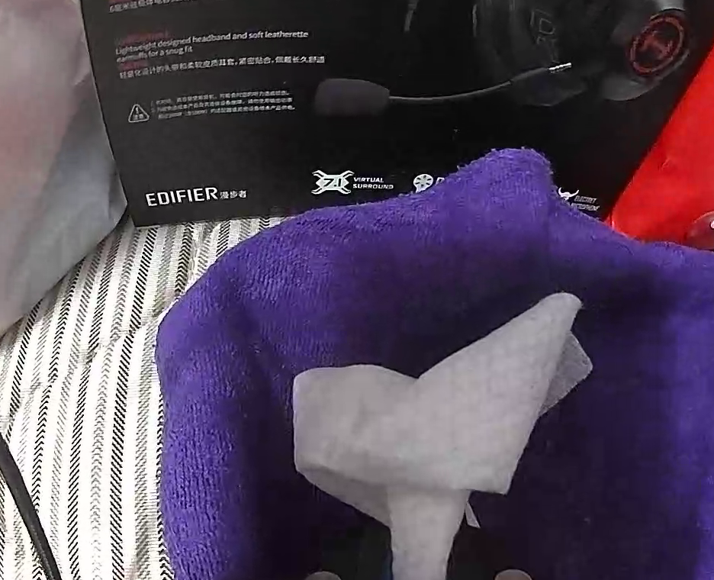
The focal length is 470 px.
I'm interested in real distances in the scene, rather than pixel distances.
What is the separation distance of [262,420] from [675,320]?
16.0cm

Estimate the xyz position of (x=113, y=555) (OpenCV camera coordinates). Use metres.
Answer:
(-0.075, 0.073, 0.108)

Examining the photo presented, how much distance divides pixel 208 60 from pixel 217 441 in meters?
0.109

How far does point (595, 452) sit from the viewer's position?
0.129 m

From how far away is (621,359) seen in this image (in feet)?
0.497

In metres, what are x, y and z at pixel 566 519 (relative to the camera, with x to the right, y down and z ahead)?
(0.060, 0.065, 0.114)

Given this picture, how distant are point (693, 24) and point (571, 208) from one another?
88 mm

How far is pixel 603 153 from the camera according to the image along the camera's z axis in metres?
0.164

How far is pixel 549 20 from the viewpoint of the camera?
0.396ft

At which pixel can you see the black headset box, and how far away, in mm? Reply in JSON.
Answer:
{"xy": [343, 33], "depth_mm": 125}

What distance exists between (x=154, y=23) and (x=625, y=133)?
169 millimetres

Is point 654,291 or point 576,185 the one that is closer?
point 654,291

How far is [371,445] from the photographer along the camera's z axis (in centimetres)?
10.5

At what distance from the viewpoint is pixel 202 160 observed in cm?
15.7

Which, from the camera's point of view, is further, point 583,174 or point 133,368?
point 583,174

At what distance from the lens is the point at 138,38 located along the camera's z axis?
0.115m

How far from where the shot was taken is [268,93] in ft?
0.456
